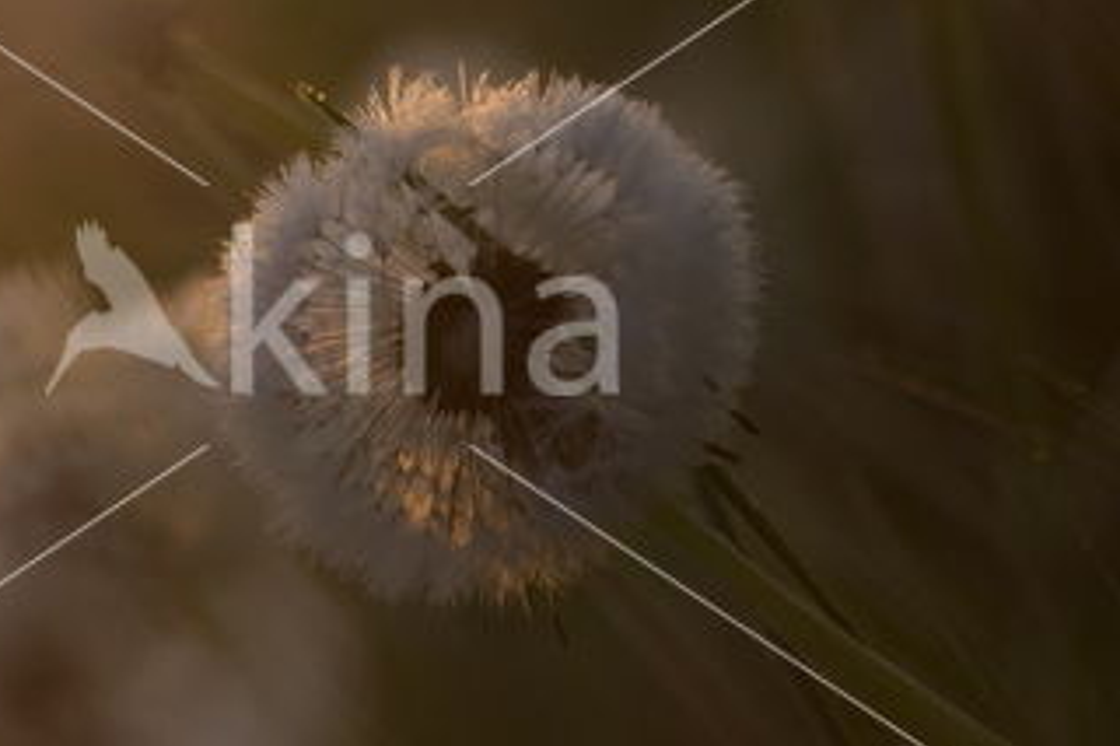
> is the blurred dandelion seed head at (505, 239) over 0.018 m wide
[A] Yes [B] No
A
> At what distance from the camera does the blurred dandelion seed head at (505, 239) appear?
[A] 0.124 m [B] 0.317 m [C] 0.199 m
C
